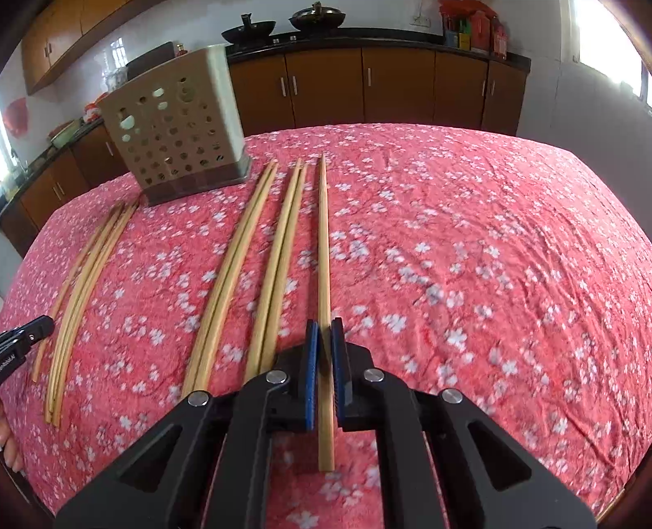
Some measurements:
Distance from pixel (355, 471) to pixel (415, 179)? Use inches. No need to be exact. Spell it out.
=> nine inches
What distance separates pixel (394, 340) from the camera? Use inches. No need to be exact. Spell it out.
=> five inches
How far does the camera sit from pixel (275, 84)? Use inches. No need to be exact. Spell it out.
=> forty inches
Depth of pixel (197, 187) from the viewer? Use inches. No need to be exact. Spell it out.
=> nine inches
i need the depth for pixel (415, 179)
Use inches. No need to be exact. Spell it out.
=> nine inches
